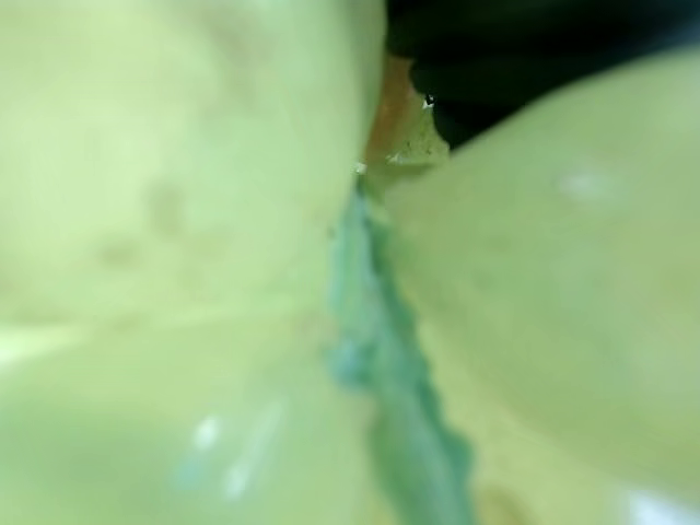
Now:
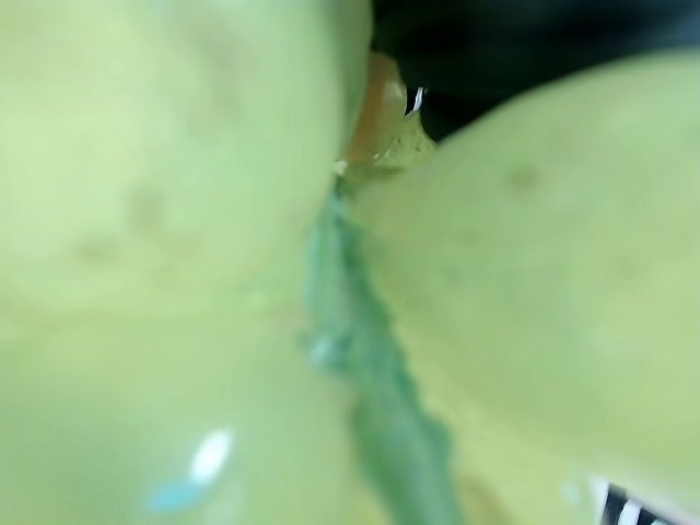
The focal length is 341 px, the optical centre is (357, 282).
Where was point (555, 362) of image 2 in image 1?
out of view
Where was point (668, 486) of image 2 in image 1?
out of view
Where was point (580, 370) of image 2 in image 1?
out of view
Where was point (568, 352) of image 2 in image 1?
out of view
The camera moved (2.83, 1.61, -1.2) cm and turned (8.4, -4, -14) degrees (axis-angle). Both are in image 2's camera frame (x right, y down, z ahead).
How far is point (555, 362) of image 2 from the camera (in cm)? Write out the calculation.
Same point in image 1: out of view, so can't triangulate
Estimated depth ~ 7.0 cm
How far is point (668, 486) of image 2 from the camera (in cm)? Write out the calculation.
Same point in image 1: out of view, so can't triangulate
Estimated depth ~ 6.8 cm
